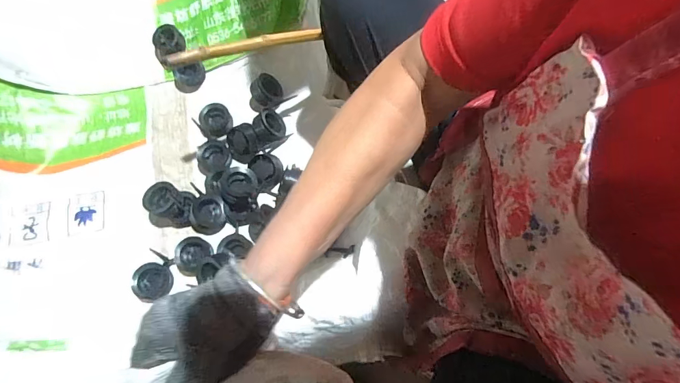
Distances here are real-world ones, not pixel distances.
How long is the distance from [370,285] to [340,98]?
31.6 cm

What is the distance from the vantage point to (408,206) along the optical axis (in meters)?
0.51

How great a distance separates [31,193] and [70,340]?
0.31 metres

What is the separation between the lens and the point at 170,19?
0.84 metres

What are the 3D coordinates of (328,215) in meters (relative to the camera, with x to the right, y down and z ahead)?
(-0.008, 0.018, 0.281)

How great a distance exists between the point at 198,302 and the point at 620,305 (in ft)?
0.80

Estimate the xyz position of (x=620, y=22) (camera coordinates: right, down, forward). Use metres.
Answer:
(0.127, -0.076, 0.172)

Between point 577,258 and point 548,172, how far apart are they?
52mm

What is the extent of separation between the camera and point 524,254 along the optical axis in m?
0.25

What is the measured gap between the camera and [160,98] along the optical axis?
810 mm

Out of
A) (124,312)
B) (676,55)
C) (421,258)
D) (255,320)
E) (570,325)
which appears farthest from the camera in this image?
(124,312)

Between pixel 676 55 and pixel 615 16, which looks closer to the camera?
pixel 676 55

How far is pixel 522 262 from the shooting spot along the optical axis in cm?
25.4

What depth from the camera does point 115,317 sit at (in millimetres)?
601

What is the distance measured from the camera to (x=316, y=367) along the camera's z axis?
284mm

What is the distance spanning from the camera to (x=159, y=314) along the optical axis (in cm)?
25.5

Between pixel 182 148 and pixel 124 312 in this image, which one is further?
pixel 182 148

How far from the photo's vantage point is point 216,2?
2.585 ft

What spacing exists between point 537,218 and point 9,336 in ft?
2.48

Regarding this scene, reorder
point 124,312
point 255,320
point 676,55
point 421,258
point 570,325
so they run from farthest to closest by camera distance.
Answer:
point 124,312 → point 421,258 → point 255,320 → point 570,325 → point 676,55

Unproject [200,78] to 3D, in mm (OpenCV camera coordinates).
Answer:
(-289, -234, 789)

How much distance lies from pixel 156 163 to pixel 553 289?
70.9cm

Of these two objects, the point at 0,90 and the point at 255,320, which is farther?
the point at 0,90
